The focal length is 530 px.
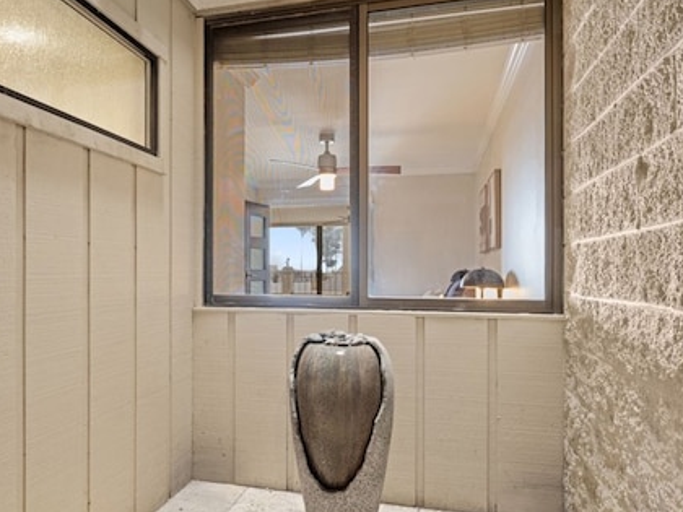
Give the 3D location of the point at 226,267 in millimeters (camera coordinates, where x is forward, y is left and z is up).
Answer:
(2603, 574, -58)

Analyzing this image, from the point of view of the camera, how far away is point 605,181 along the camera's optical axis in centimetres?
172

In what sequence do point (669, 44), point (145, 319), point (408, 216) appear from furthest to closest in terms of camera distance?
point (408, 216) → point (145, 319) → point (669, 44)

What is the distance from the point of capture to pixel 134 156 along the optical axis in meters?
1.94

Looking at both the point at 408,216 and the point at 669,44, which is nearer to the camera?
the point at 669,44

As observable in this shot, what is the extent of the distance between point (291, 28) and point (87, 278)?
1589 mm

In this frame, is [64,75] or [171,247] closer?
[64,75]

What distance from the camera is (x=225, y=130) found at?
2.66m

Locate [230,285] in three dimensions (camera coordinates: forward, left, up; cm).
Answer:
(257, 55, -15)

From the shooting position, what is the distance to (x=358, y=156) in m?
2.46

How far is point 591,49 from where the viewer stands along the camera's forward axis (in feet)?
6.25

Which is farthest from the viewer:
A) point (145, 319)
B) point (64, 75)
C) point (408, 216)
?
point (408, 216)

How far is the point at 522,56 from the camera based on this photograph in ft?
8.15

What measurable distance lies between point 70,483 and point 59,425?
0.67 feet

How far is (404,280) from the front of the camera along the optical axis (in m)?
2.45

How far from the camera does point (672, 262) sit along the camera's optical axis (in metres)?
1.23

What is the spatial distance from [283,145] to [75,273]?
1.35 meters

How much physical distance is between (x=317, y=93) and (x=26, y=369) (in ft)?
5.94

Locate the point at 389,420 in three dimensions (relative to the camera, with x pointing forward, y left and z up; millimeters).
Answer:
(1783, -155, -551)

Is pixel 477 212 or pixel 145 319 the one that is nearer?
pixel 145 319

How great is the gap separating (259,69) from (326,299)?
1184mm

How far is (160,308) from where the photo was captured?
2163mm

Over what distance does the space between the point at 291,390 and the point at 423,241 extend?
103 centimetres
